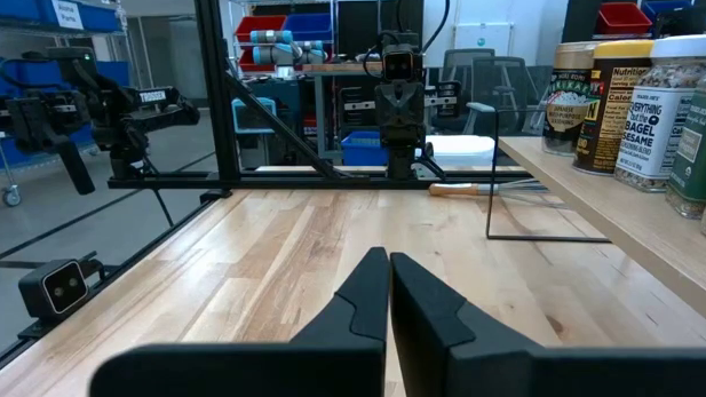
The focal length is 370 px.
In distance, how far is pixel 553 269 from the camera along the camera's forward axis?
45.2 centimetres

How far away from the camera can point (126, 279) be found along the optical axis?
45.7cm

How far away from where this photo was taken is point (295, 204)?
69.2 cm

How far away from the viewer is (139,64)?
13.207 ft

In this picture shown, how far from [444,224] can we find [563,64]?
0.29m

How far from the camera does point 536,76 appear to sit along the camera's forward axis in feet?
12.09

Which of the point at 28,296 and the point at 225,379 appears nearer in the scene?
the point at 225,379

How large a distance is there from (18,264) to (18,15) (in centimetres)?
193.4

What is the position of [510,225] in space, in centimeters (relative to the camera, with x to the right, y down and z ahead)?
(24.6, 4.3, 57.6)

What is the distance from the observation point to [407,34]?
2.003ft

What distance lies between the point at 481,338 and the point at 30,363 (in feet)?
1.40

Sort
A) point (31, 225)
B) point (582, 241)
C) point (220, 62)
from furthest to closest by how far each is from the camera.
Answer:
point (31, 225) > point (220, 62) > point (582, 241)

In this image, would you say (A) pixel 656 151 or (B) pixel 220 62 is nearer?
(A) pixel 656 151

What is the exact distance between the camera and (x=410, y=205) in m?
0.67

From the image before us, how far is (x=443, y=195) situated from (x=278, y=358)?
0.70 metres

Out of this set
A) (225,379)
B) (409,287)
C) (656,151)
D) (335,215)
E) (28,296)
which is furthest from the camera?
(335,215)

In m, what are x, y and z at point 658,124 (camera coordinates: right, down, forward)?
(0.216, -0.053, 0.261)

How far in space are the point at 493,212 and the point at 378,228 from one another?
0.672ft

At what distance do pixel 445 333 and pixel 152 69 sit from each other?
15.629 ft

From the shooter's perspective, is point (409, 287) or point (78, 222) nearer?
point (409, 287)

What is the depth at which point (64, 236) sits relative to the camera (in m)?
2.41

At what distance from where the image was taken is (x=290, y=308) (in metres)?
0.39

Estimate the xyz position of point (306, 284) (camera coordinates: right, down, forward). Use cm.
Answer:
(-5.5, 10.2, 43.9)
